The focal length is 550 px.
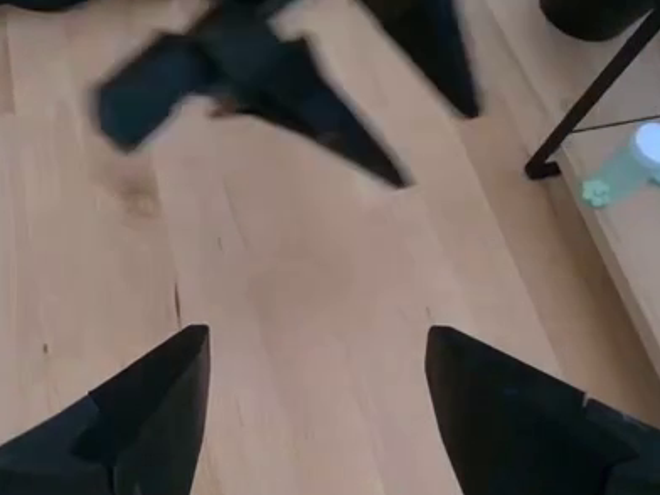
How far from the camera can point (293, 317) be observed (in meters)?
0.37

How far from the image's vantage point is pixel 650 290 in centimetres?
35.9

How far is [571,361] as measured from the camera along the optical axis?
1.253ft

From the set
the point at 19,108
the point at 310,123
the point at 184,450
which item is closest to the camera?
the point at 184,450

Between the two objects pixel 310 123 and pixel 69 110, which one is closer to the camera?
pixel 310 123

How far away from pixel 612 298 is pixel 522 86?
18.4 cm

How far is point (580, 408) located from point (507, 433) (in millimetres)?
13

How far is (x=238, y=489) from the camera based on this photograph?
0.32 m

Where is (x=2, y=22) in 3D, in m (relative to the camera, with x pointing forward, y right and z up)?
(0.423, -0.268, 0.185)

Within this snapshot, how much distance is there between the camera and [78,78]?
0.41 metres

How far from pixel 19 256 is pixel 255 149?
184 mm

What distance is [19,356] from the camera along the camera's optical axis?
33.1 centimetres

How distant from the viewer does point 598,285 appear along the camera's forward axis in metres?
0.41

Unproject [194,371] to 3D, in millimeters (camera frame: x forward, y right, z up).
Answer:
(84, -21, -19)

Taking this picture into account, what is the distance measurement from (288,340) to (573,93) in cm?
31.4

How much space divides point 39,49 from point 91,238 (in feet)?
0.57

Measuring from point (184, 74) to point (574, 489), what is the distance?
0.14m

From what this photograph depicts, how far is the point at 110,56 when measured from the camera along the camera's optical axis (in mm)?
424

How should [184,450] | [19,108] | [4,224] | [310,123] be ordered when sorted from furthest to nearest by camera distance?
1. [19,108]
2. [4,224]
3. [310,123]
4. [184,450]

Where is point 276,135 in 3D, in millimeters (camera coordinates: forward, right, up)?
(418, -41, 86)

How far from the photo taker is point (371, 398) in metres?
0.35

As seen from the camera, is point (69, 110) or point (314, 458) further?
point (69, 110)
